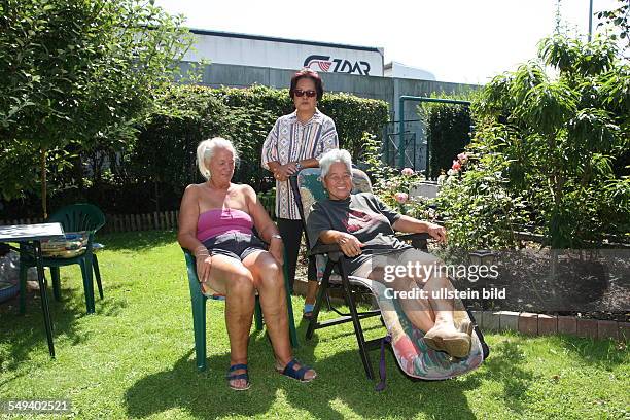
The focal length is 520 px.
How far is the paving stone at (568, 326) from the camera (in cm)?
340.8
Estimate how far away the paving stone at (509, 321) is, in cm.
352.9
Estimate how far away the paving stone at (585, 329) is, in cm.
335.2
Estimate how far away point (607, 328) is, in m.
3.299
